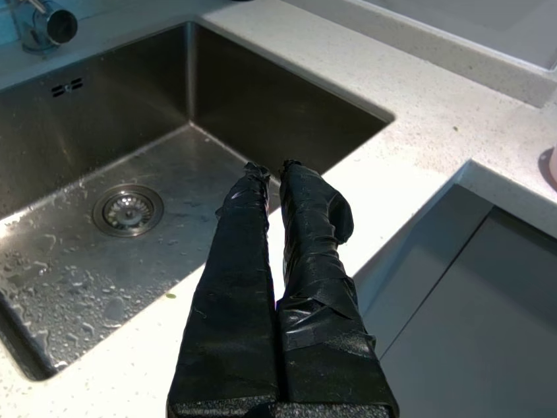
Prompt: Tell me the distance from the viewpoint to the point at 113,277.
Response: It's roughly 0.582 m from the lens.

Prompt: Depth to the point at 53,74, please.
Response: Close to 0.566 m.

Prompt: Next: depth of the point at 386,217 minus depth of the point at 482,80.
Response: Depth difference is -0.207 m.

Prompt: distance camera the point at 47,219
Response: It's 0.629 m away.

